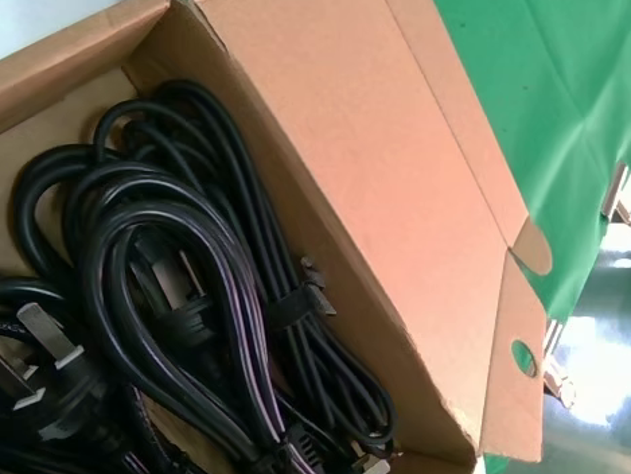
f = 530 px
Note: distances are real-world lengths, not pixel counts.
Question: Between the spot at (86, 401) and the spot at (338, 15), how far is it?
Answer: 20.1 centimetres

Question: Roughly how far is the spot at (451, 286) from the spot at (385, 453) in the actual scene?
Answer: 9.1 centimetres

Question: Distance between the spot at (514, 42) and the spot at (88, 263) please
Answer: 38.6 centimetres

